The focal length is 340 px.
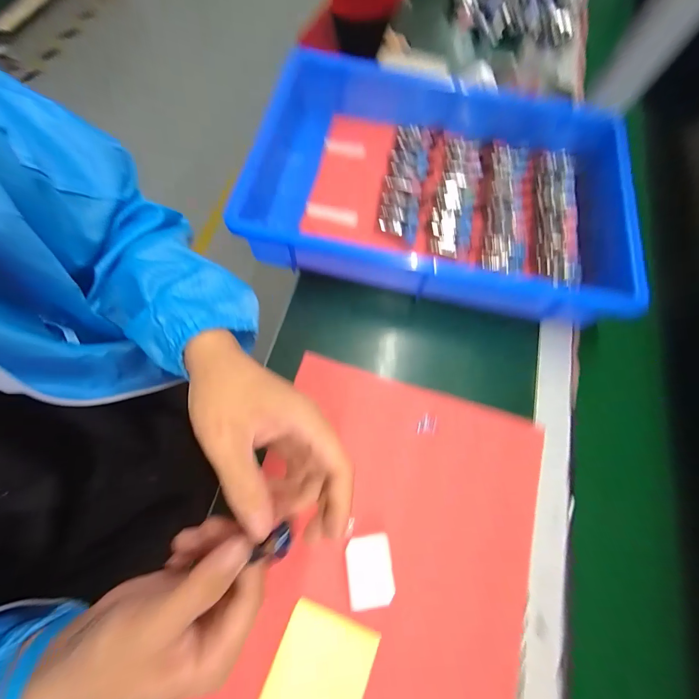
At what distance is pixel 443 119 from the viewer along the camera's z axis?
0.46 m

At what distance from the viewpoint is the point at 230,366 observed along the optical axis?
0.23 metres

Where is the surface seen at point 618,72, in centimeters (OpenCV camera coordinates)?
(31.6, -32.7, 39.8)

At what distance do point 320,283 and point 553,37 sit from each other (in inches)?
15.32

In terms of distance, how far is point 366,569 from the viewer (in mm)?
291

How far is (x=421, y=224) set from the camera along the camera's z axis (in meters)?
0.42

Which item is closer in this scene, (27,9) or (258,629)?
(258,629)

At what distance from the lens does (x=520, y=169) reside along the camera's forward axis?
452 mm

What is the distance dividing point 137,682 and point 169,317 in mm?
211

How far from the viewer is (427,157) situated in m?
0.44

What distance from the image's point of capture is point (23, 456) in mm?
236

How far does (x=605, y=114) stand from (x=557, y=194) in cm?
10.3

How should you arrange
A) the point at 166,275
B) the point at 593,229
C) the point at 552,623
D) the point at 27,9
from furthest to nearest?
the point at 27,9
the point at 593,229
the point at 552,623
the point at 166,275

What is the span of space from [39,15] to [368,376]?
2285mm

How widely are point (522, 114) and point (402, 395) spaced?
1.342 ft

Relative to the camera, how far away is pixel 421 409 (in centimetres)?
35.9

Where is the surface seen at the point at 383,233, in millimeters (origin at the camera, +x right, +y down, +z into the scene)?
(41, -142, 416)

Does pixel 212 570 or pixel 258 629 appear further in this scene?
pixel 258 629

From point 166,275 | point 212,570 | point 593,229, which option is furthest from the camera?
point 593,229

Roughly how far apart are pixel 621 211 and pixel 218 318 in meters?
0.46

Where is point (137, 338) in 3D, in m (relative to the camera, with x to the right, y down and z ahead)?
(-0.166, -0.009, 0.265)

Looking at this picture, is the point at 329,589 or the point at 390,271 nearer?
the point at 329,589

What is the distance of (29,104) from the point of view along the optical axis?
0.799ft
